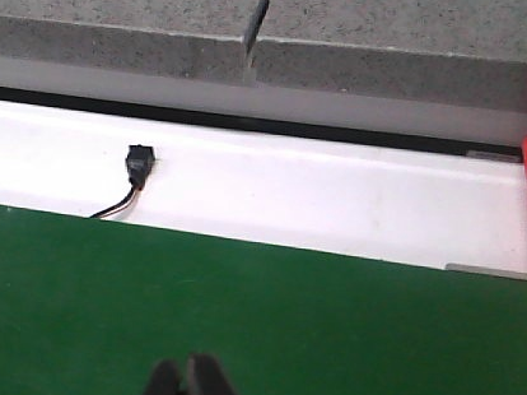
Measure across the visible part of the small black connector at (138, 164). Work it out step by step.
Physical size ≈ 3.4 cm
Endpoints: (133, 185), (144, 145)
Size in pixels = √((144 − 133)² + (185 − 145)²) = 41 px
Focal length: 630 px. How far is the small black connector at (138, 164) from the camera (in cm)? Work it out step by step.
Depth = focal length × physical size ÷ size in pixels = 630 × 3.4 ÷ 41 = 52.2 cm
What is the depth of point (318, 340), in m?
0.33
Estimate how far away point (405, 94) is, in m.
0.46
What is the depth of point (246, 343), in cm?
32.9
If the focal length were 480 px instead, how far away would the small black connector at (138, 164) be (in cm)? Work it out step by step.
Depth = focal length × physical size ÷ size in pixels = 480 × 3.4 ÷ 41 = 39.8 cm
